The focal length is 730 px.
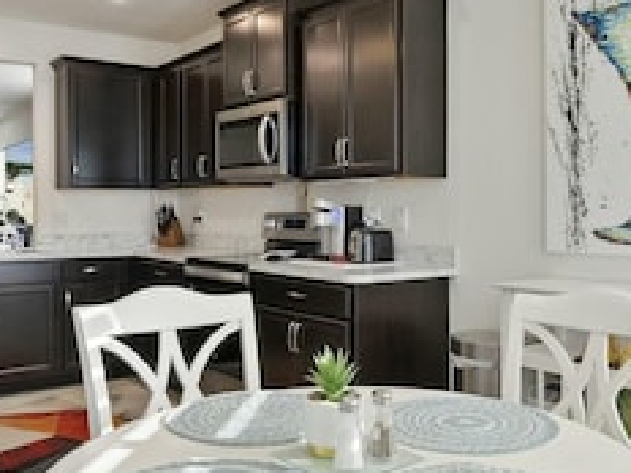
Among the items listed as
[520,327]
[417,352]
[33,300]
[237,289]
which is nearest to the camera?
[520,327]

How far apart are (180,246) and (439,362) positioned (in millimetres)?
2787

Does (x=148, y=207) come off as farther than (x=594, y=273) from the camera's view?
Yes

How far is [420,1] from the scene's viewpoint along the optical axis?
338 cm

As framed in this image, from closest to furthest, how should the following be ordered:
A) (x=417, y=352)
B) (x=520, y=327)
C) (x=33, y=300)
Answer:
(x=520, y=327), (x=417, y=352), (x=33, y=300)

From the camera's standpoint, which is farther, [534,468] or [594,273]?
[594,273]

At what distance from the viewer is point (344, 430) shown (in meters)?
1.23

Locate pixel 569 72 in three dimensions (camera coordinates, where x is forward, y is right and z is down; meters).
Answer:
(2.84, 1.01, -0.65)

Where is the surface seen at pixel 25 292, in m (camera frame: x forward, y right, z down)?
(4.87, -1.86, 0.35)

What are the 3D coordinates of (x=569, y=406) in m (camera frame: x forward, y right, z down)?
(1.80, 0.63, 0.42)

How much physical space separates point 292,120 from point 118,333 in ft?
7.41

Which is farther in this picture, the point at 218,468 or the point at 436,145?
the point at 436,145

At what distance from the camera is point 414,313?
133 inches

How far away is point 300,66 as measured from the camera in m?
4.00

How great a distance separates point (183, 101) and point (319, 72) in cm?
170

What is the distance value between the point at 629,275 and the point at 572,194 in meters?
0.39

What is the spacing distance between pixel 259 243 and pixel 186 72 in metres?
1.33

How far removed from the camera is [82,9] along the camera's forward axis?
4906mm

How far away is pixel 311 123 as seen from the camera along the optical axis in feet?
12.8

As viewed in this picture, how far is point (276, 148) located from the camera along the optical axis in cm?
405

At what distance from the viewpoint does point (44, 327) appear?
492 centimetres

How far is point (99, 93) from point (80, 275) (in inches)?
52.0

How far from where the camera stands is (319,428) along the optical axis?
1268 millimetres
